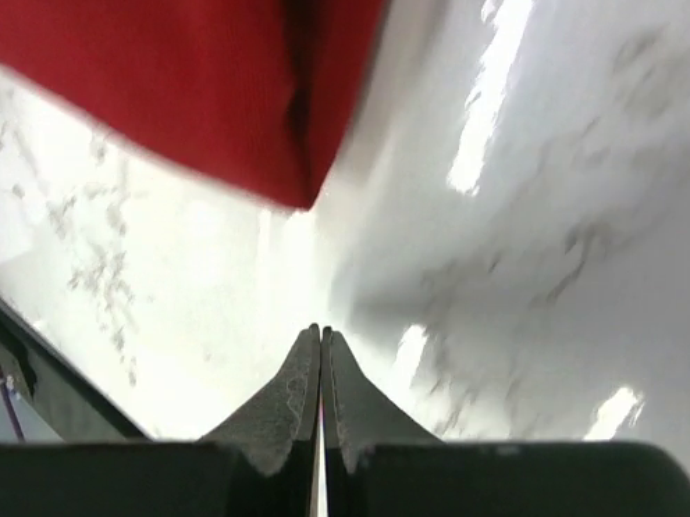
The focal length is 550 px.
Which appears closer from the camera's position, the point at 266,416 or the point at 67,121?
the point at 266,416

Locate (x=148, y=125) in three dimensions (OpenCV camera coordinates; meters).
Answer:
(-0.050, -0.034, 0.136)

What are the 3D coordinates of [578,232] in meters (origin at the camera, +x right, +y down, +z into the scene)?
(0.044, -0.005, 0.103)

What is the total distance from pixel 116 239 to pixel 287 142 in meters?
0.14

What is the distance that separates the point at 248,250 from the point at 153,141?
0.05 metres

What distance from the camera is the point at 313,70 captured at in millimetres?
113

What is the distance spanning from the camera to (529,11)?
9.1cm

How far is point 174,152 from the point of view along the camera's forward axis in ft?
0.45

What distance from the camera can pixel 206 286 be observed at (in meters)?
0.20

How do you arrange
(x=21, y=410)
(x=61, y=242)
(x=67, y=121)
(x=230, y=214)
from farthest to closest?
(x=21, y=410), (x=61, y=242), (x=67, y=121), (x=230, y=214)

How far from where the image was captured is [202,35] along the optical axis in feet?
0.36

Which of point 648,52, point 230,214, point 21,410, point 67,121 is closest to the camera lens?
point 648,52

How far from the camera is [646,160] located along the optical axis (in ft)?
0.30

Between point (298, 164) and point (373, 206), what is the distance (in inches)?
0.84

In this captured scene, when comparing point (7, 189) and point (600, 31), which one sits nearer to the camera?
point (600, 31)

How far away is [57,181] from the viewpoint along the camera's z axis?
23.5 centimetres

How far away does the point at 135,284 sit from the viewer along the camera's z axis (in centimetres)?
23.5

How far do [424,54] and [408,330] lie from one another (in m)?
0.07

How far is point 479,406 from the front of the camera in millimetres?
141

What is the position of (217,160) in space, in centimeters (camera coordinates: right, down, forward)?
(-3.0, -2.3, 12.8)

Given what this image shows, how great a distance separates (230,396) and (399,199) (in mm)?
141

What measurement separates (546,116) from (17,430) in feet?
2.12

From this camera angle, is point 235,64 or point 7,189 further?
point 7,189
